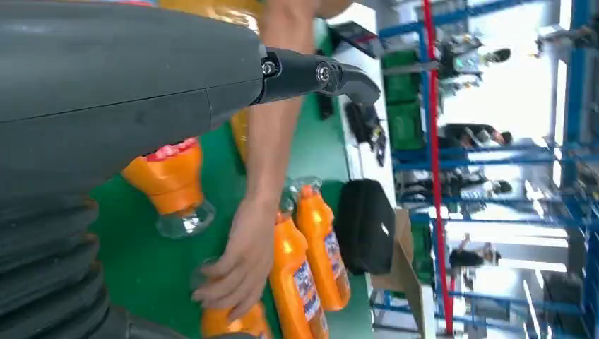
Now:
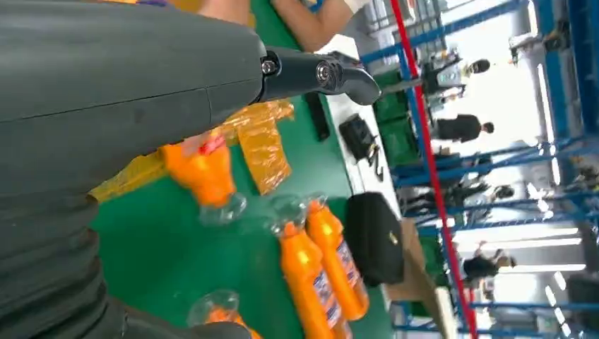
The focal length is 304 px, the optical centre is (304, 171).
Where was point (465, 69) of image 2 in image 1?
[485, 57]
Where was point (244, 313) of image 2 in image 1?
hidden
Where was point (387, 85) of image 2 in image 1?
[402, 64]
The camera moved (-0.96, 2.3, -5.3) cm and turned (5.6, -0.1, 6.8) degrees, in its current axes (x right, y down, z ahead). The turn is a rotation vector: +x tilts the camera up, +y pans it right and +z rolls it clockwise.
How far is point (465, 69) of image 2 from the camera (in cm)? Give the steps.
Same point in image 1: (485, 57)
Lens distortion: small
Corrected for the turn = (485, 57) rotated by (-5.6, 0.1, -6.8) degrees = (467, 70)
Disparity in x = 467 - 465 = 2 px, too small to triangulate
Depth by eye ≈ 393.0 cm
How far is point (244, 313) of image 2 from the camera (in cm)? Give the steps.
Same point in image 1: hidden, so can't triangulate
Depth by eye ≈ 46.1 cm
